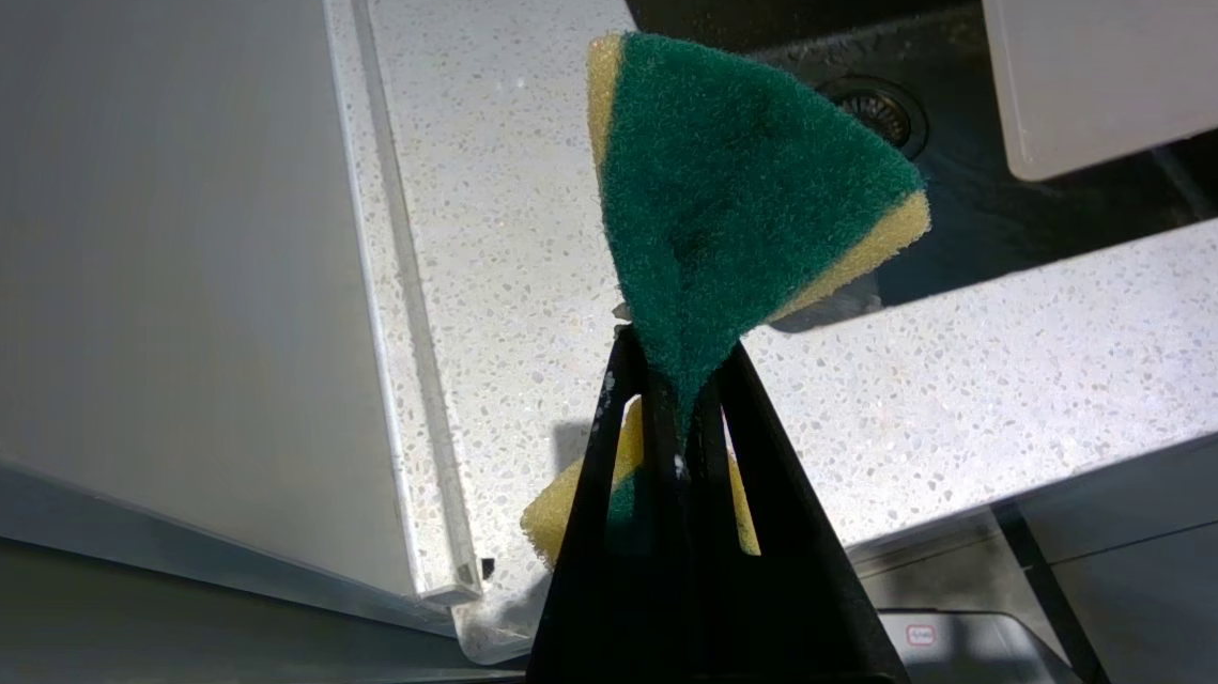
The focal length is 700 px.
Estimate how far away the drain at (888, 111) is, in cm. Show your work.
True size ≈ 10.3 cm
Edges: (842, 78), (926, 139)
Apparent size = sqrt((926 - 842)^2 + (139 - 78)^2) = 104 px
Depth = focal length * true size / apparent size = 700 * 10.3 / 104 = 69.3 cm
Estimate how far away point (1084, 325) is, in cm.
32.8
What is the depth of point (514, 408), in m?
0.32
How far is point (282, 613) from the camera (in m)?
0.20
